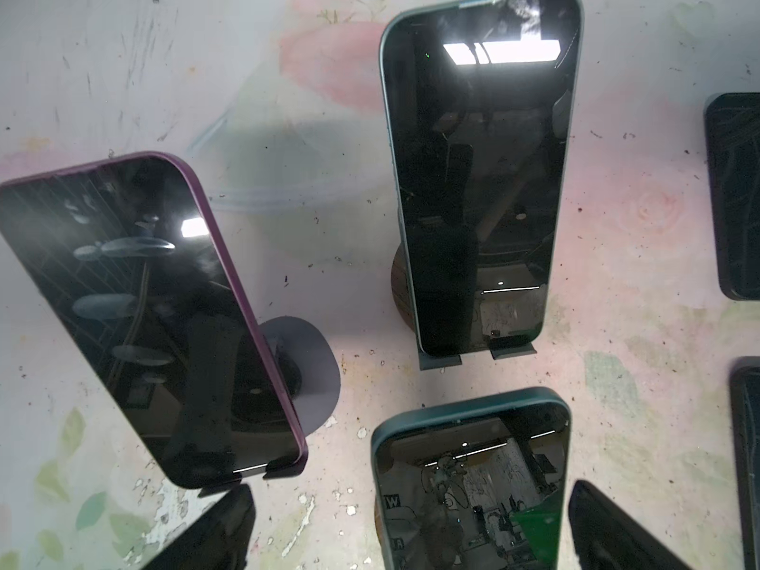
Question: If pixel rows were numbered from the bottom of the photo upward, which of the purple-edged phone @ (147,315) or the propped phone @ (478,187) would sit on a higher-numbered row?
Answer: The propped phone.

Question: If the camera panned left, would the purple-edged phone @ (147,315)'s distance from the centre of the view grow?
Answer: No.

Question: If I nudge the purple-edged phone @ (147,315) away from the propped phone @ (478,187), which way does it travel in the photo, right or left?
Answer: Left.

